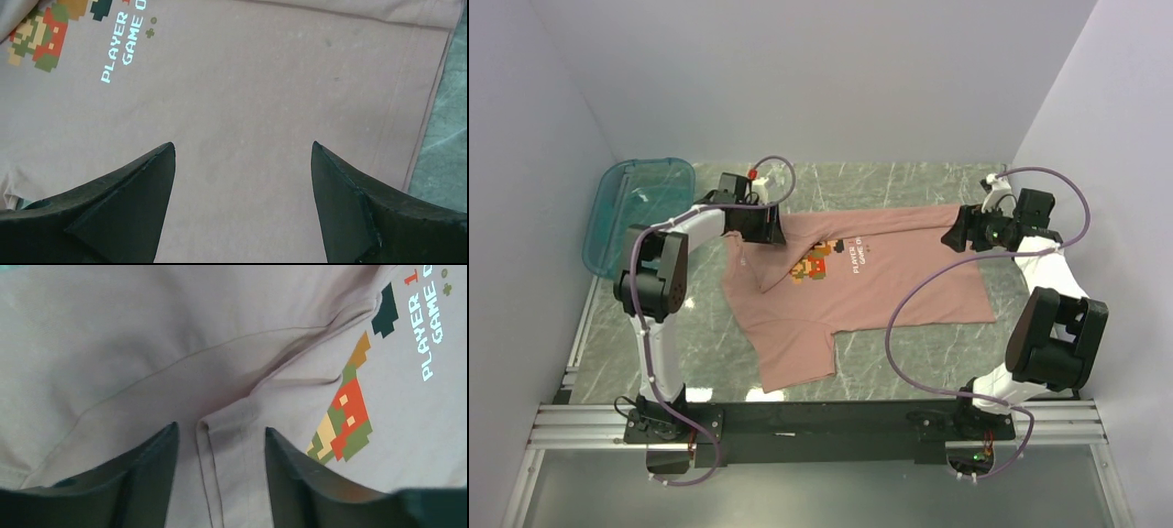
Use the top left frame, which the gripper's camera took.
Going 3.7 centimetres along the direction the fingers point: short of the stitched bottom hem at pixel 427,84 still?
Yes.

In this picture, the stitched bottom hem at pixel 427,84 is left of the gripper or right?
Right.

